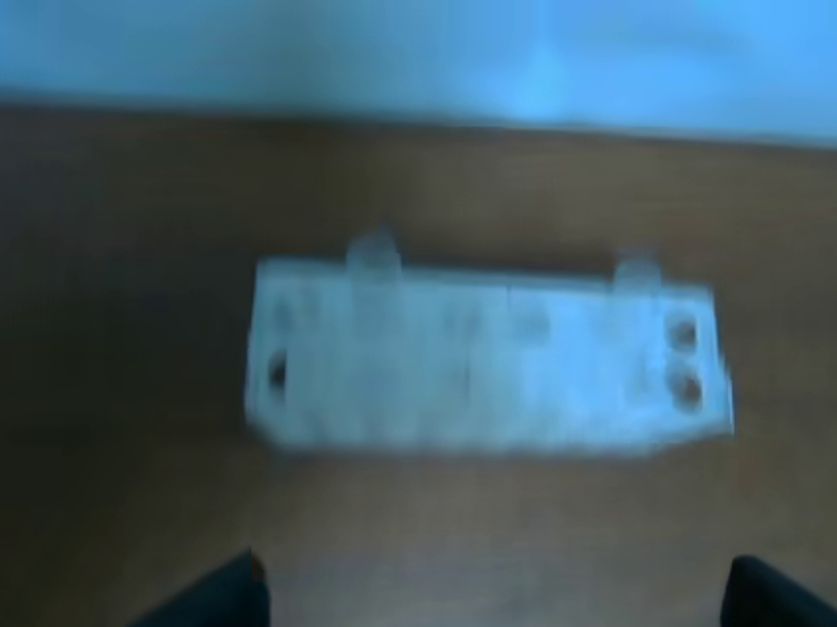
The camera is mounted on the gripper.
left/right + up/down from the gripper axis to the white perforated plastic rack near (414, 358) Left: 33 mm, then down: 30 mm.
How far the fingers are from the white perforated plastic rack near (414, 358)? 147 mm.
